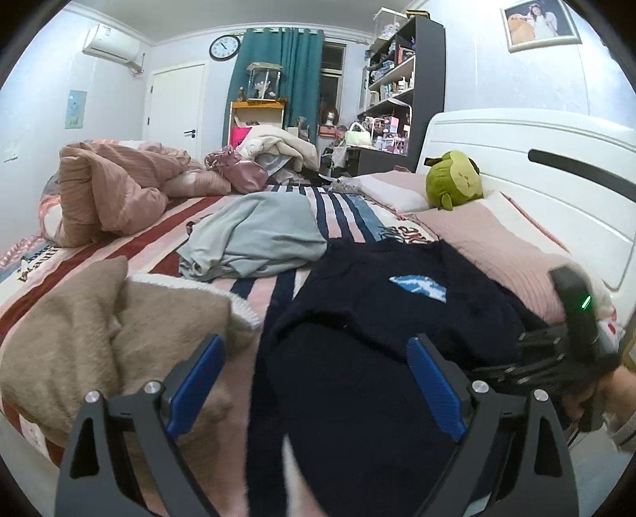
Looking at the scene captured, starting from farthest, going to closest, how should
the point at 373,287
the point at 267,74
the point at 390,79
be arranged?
the point at 267,74 > the point at 390,79 > the point at 373,287

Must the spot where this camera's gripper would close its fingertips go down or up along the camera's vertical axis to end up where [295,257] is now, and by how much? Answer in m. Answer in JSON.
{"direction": "up", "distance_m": 0.054}

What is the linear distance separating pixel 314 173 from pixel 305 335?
76.34 inches

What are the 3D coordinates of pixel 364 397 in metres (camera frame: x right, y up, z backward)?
(0.044, -0.120, -0.201)

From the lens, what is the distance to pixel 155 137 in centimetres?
245.4

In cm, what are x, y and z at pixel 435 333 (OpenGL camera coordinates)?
(15.5, -8.4, -28.3)

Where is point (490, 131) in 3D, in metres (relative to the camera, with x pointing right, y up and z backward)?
(0.817, 0.641, -0.792)

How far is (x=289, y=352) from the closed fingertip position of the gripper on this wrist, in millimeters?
137

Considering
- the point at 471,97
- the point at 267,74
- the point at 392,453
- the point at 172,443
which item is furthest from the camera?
the point at 267,74

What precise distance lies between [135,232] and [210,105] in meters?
2.859

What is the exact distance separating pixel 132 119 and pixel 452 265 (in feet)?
12.115

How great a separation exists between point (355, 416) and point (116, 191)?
669mm

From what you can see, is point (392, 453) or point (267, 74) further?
point (267, 74)

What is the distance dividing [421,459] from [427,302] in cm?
24.8

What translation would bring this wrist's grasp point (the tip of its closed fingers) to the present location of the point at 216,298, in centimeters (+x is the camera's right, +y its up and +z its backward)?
(-8.2, 1.0, -5.9)

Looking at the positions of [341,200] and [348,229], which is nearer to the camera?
[348,229]

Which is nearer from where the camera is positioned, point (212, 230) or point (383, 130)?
point (212, 230)

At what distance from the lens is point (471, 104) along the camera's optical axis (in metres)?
1.017

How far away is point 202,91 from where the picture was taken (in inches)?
89.74

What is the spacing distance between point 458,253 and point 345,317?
339 millimetres

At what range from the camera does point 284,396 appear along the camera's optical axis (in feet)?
0.660

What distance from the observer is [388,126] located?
1931mm

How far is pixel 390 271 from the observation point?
45.7 cm

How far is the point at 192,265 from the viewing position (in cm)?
36.9

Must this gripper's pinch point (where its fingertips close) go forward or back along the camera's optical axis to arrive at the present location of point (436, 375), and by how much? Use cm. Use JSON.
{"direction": "back", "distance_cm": 5.1}

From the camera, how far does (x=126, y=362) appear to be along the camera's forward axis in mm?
126

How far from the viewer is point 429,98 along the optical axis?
1.265 m
